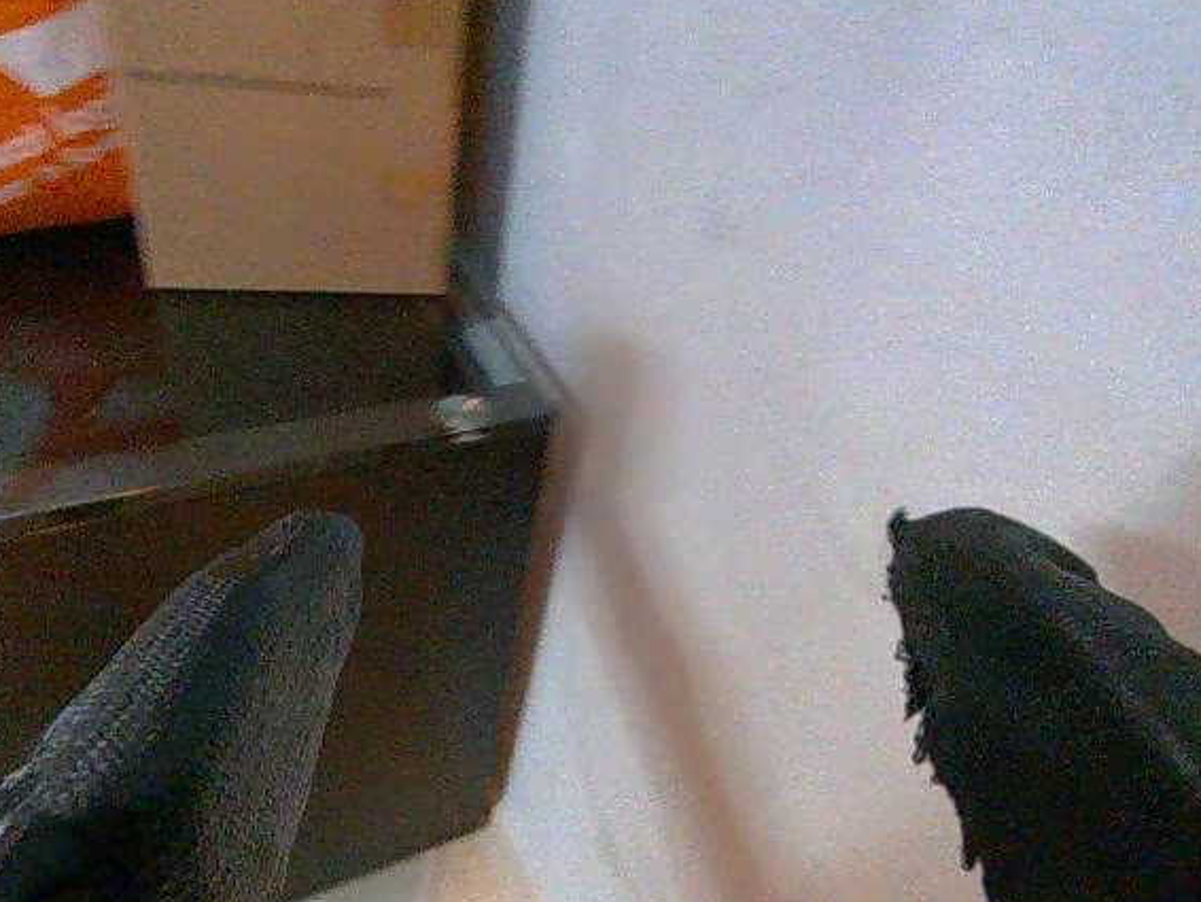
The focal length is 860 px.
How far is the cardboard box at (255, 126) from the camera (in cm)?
42.4
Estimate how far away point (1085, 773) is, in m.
0.07
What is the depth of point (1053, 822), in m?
0.07
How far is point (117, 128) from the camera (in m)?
0.46
